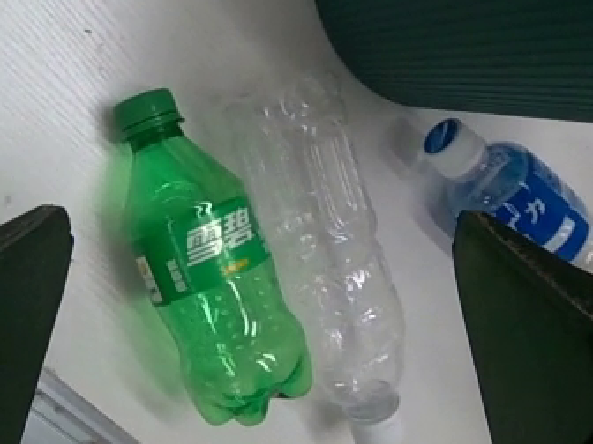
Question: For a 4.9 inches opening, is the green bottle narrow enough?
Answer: Yes

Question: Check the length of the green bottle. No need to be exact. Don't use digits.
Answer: Six inches

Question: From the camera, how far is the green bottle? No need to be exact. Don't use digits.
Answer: Twelve inches

